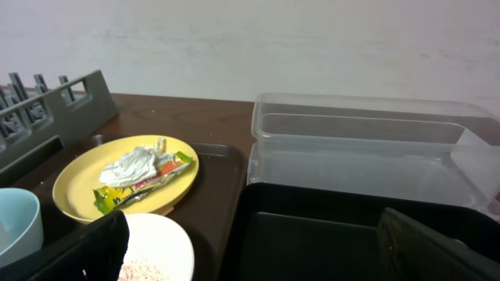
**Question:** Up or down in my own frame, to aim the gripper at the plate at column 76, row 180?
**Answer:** Down.

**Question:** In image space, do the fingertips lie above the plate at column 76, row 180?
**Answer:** No.

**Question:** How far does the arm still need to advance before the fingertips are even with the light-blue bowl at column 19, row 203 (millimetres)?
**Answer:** 144 mm.

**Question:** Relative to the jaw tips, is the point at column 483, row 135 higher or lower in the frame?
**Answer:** Higher.

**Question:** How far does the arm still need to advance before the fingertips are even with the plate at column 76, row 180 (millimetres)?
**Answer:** 221 mm.

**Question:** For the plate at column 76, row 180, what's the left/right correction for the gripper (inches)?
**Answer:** 9.4 in left.

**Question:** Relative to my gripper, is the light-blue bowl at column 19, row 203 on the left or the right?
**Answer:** Left.

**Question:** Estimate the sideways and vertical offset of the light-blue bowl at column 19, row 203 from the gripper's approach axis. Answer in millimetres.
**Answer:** 247 mm left, 105 mm down.

